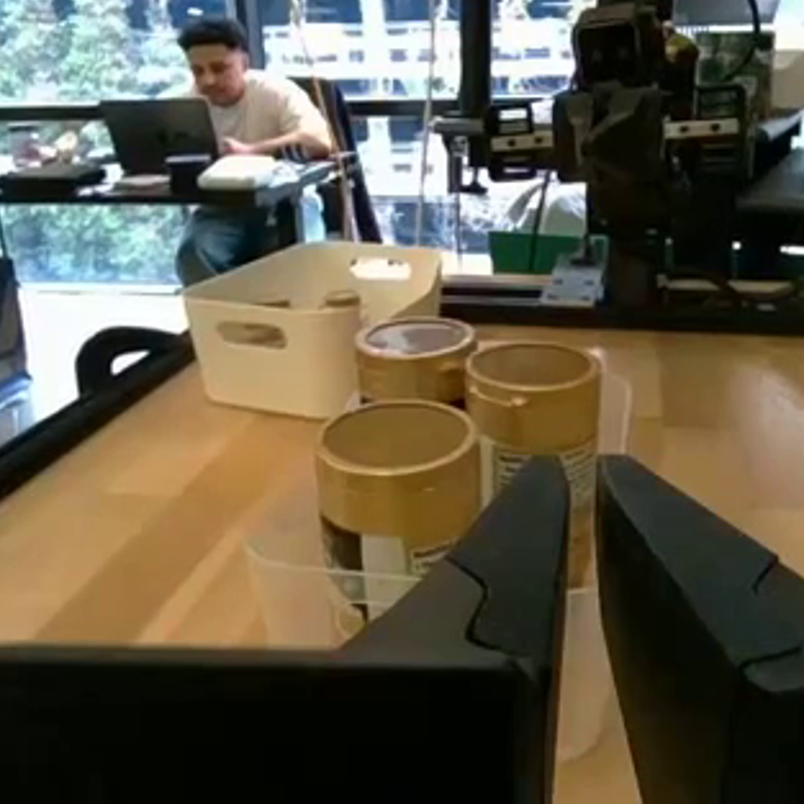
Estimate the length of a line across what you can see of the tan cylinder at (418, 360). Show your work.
Actual size ~ 5.1 cm
Edges: (357, 357), (464, 364)
Size in pixels = sqrt((464 - 357)**2 + (364 - 357)**2) = 107 px
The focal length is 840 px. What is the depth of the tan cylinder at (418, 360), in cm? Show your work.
Distance from the camera = focal length * actual size / size in pixels = 840 * 5.1 / 107 = 40.0 cm
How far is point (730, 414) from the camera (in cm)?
56.3
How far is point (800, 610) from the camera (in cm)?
6.5
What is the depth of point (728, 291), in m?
0.754
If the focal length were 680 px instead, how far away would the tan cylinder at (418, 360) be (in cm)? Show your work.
Distance from the camera = focal length * actual size / size in pixels = 680 * 5.1 / 107 = 32.4 cm
